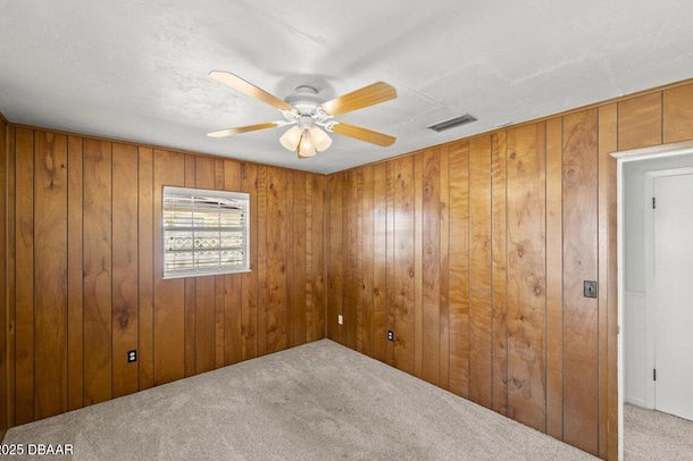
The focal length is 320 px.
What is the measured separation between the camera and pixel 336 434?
2.42 m

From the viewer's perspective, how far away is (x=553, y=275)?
2392mm

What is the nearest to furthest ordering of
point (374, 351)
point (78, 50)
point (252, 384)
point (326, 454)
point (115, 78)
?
point (78, 50)
point (115, 78)
point (326, 454)
point (252, 384)
point (374, 351)

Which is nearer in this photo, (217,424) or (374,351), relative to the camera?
(217,424)

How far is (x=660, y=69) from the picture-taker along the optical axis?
1705 millimetres

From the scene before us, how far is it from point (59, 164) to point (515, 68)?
11.6 ft

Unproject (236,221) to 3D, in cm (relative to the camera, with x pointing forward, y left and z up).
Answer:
(380, 132, 10)

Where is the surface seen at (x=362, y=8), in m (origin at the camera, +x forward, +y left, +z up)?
(1.22, -0.06, 0.86)

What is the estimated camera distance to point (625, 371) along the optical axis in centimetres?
292

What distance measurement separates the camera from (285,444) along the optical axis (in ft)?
7.56

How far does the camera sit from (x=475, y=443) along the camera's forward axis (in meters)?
2.31

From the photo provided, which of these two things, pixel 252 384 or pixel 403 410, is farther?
pixel 252 384

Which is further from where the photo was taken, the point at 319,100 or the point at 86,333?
the point at 86,333

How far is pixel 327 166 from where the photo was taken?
4120 mm

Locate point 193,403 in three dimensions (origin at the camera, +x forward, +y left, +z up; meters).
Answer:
(2.84, 1.37, -1.56)

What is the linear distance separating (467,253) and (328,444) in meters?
1.94

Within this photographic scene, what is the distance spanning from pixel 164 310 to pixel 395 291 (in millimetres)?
2479

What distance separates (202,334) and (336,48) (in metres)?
3.24

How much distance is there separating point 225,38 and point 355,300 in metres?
3.36

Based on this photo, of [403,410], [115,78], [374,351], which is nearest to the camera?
[115,78]

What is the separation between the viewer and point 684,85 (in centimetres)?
184

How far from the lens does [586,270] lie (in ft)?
7.32

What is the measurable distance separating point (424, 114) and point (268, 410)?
2.75 meters
